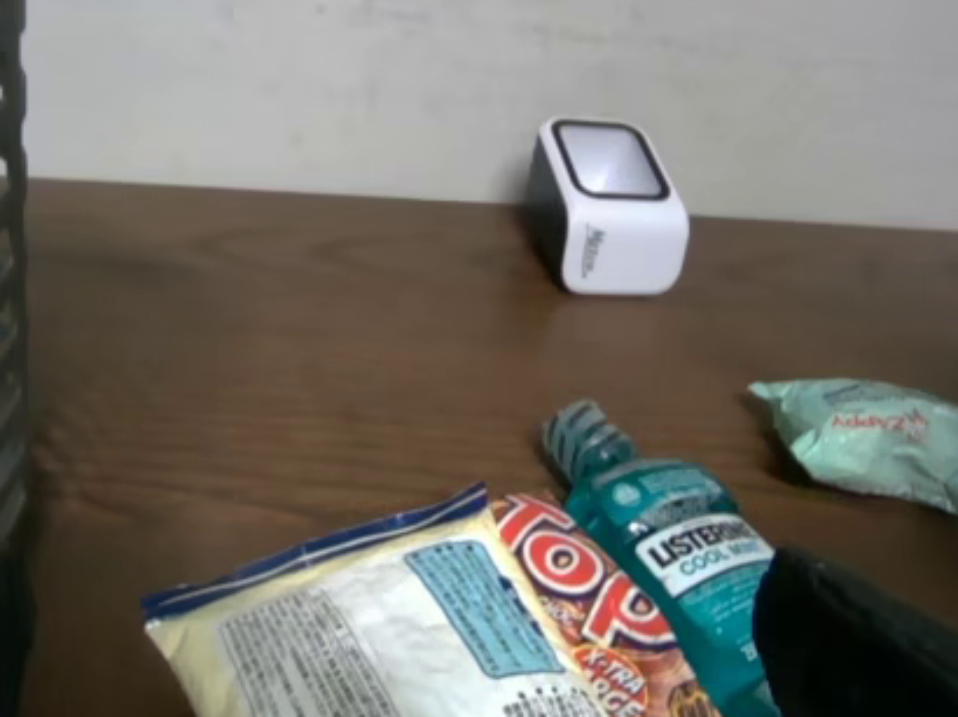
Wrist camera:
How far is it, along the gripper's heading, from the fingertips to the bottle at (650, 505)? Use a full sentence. The along-axis distance from the fingertips to the bottle at (650, 505) works out to 16.3 cm.
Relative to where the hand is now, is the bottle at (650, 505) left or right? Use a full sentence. Relative to the end effector, the bottle at (650, 505) falls on the right.
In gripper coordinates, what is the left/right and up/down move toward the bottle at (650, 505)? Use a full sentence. The in-plane displacement from the gripper axis to the bottle at (650, 505) amounts to 10.2 cm right and 12.1 cm down.
